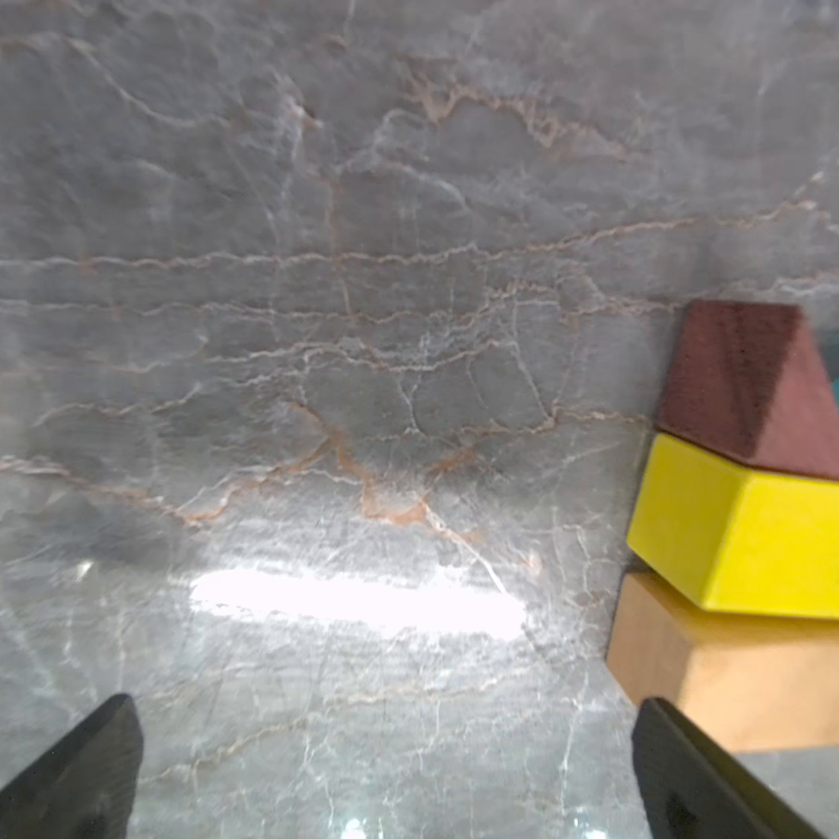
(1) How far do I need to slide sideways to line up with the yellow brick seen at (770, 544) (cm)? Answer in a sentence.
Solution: I need to move sideways to line up with the yellow brick seen at (770, 544), and the move is 7.9 cm to the right.
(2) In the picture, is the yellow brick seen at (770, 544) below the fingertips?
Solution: No.
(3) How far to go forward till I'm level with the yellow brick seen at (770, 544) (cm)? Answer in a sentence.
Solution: Only counting the approach direction, the yellow brick seen at (770, 544) is forward of the fingertip plane by 2.1 cm.
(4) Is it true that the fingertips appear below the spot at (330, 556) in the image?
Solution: Yes.
